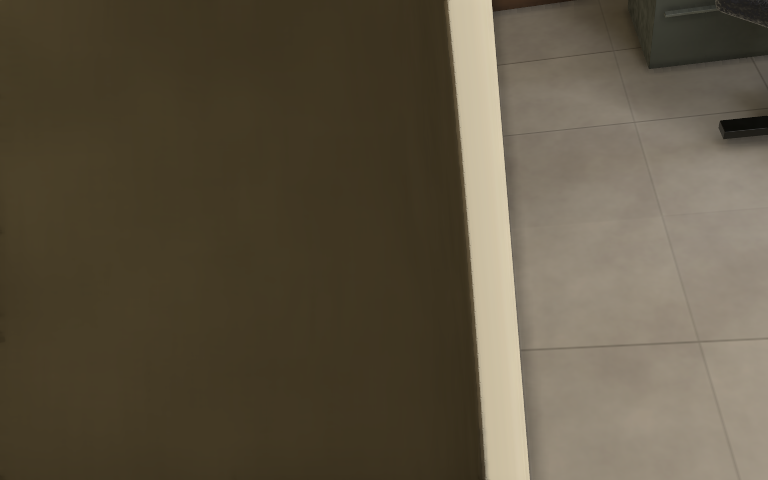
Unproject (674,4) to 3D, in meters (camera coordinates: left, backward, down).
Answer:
(-0.994, -2.321, -0.806)

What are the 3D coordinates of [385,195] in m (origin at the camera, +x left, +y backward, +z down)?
(-0.001, -0.574, -0.038)

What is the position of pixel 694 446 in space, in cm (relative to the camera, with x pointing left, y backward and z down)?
(-70.7, -154.6, 47.0)

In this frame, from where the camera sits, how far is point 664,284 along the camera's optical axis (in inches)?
73.14

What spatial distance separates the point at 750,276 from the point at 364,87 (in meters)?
1.656

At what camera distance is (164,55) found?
211mm

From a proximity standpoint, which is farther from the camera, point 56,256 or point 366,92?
point 366,92

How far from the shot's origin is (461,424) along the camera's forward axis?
3.563ft

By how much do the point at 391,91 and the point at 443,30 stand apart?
31.02 inches

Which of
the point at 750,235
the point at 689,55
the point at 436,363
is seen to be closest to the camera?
the point at 436,363

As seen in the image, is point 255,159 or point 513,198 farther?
point 513,198

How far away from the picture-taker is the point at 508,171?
2282mm

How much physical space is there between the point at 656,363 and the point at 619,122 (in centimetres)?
96.9

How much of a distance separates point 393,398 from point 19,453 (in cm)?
41.6

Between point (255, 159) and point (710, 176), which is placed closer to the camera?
point (255, 159)

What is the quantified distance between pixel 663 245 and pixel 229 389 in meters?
1.913

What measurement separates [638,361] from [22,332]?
5.757ft

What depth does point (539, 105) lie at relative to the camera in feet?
8.168

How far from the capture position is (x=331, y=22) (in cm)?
43.2

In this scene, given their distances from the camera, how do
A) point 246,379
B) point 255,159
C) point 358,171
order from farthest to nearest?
point 358,171
point 255,159
point 246,379

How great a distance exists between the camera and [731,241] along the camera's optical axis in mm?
1913

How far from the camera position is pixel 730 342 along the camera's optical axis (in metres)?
1.703

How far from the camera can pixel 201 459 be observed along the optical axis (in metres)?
0.214
